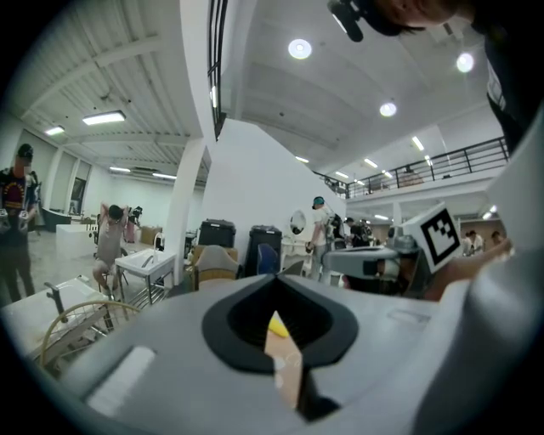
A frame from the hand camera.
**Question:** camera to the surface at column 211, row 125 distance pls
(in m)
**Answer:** ~1.85m

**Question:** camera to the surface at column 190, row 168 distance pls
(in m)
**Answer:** ~1.67m

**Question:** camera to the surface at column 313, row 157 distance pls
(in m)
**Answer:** ~7.45m

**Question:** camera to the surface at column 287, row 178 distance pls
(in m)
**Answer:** ~3.17m

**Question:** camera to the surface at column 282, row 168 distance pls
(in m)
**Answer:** ~3.14m

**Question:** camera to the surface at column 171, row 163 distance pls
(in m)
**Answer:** ~3.24m

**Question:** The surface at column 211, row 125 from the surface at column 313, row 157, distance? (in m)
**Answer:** ~6.89m

